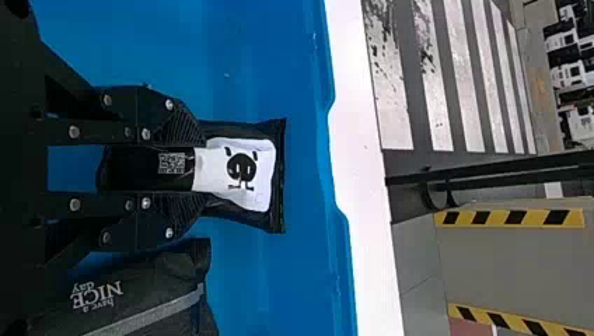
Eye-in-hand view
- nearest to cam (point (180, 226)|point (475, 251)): Point (180, 226)
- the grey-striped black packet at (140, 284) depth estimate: 16.4 cm
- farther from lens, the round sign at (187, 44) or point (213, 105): Round sign not visible
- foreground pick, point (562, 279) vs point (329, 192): Point (329, 192)
